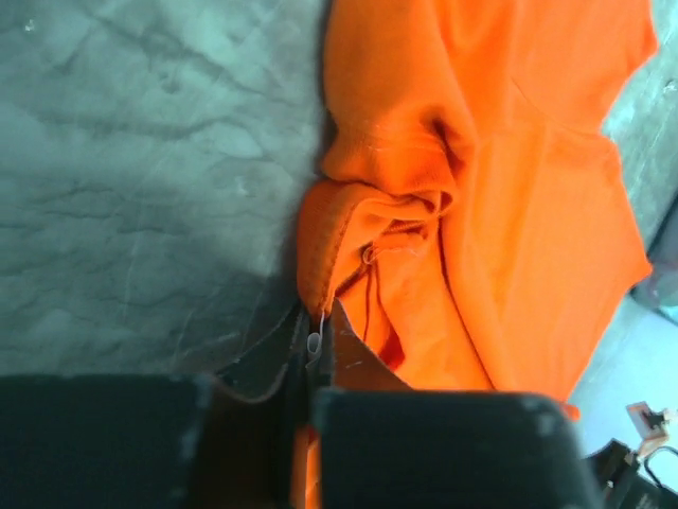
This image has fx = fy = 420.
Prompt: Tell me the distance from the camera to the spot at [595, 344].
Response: 517mm

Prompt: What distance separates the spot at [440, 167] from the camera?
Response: 152mm

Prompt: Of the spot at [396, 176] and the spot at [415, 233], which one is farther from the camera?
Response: the spot at [415, 233]

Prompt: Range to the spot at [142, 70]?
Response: 91mm

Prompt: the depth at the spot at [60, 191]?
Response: 89mm

